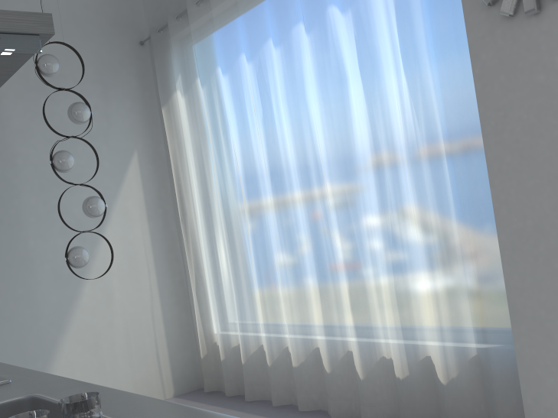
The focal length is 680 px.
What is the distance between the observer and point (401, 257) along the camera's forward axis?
383 centimetres

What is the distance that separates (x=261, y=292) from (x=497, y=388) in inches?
78.2

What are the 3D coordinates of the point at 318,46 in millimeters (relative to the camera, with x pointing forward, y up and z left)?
(4152, 981, -241)

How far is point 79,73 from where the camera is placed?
221 inches

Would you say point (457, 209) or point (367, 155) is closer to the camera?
point (457, 209)

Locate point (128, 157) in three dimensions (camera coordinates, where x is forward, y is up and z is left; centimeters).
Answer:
(578, 44, 128)

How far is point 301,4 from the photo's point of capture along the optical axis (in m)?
4.20

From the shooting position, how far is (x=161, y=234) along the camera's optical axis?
588 cm

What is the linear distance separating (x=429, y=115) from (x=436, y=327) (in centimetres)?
113

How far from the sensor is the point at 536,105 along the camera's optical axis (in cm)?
300

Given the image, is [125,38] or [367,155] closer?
[367,155]

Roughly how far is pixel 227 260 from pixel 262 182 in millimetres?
816

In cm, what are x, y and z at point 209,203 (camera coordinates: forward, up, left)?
(540, 4, 55)

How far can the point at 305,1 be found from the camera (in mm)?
4177

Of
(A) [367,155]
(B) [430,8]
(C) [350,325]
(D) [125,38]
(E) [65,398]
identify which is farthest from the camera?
(D) [125,38]

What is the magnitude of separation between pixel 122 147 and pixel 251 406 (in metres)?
2.41

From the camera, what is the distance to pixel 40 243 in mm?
5253

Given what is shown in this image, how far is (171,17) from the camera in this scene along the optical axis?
548 centimetres

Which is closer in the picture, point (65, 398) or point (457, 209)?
point (65, 398)

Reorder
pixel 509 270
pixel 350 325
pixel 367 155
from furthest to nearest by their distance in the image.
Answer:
pixel 350 325
pixel 367 155
pixel 509 270

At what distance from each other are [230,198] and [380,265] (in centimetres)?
158

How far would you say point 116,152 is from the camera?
5.72 metres

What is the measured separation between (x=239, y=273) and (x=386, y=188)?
1680 mm
